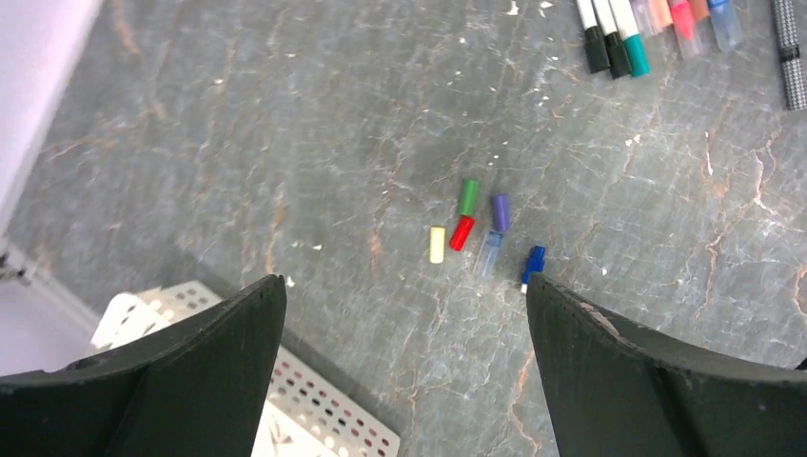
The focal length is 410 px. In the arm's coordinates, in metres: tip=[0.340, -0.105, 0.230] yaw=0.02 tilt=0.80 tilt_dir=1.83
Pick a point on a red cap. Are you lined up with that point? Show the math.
Red cap: pixel (466, 223)
Where the gripper would land, going straight down: (465, 223)
Error right in the picture ≈ 0.001 m
Error up in the picture ≈ 0.000 m
Picture right, in the arm's axes = (cos(yaw), sin(yaw)) = (cos(0.02), sin(0.02)) = (1.000, 0.020)
Picture up, in the arm's axes = (-sin(yaw), cos(yaw)) = (-0.020, 1.000)
Move = error right × picture right + error up × picture up = 0.001 × (1.000, 0.020) + 0.000 × (-0.020, 1.000) = (0.001, 0.000) m
New position = tip + move = (0.340, -0.105) + (0.001, 0.000) = (0.341, -0.105) m
Length of the move = √(0.001² + 0.000²) = 0.001 m
Lined up (within 0.02 m)? 0.001 < 0.02, so yes
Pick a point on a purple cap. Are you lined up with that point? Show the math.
Purple cap: pixel (500, 202)
Where the gripper would land, going straight down: (465, 223)
Error right in the picture ≈ 0.029 m
Error up in the picture ≈ 0.018 m
Picture right, in the arm's axes = (cos(yaw), sin(yaw)) = (cos(0.02), sin(0.02)) = (1.000, 0.020)
Picture up, in the arm's axes = (-sin(yaw), cos(yaw)) = (-0.020, 1.000)
Move = error right × picture right + error up × picture up = 0.029 × (1.000, 0.020) + 0.018 × (-0.020, 1.000) = (0.029, 0.019) m
New position = tip + move = (0.340, -0.105) + (0.029, 0.019) = (0.369, -0.086) m
Length of the move = √(0.029² + 0.019²) = 0.035 m
Lined up (within 0.02 m)? 0.035 ≥ 0.02, so no
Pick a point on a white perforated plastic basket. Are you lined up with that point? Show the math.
White perforated plastic basket: pixel (315, 424)
Where the gripper would land, going straight down: (465, 223)
Error right in the picture ≈ -0.120 m
Error up in the picture ≈ -0.168 m
Picture right, in the arm's axes = (cos(yaw), sin(yaw)) = (cos(0.02), sin(0.02)) = (1.000, 0.020)
Picture up, in the arm's axes = (-sin(yaw), cos(yaw)) = (-0.020, 1.000)
Move = error right × picture right + error up × picture up = -0.120 × (1.000, 0.020) + (-0.168) × (-0.020, 1.000) = (-0.117, -0.170) m
New position = tip + move = (0.340, -0.105) + (-0.117, -0.170) = (0.223, -0.275) m
Length of the move = √((-0.117)² + (-0.170)²) = 0.206 m
Lined up (within 0.02 m)? 0.206 ≥ 0.02, so no
